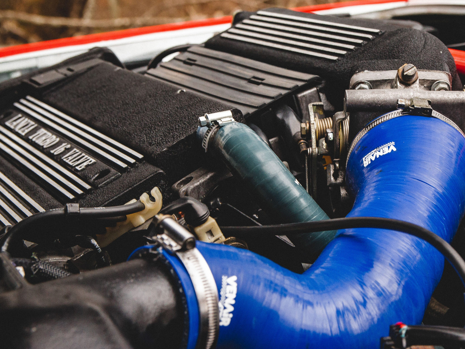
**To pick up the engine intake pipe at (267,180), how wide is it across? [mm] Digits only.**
26

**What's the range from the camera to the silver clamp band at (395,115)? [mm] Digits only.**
396

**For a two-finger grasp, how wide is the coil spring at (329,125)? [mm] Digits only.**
24

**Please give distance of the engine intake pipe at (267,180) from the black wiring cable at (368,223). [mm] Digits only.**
86

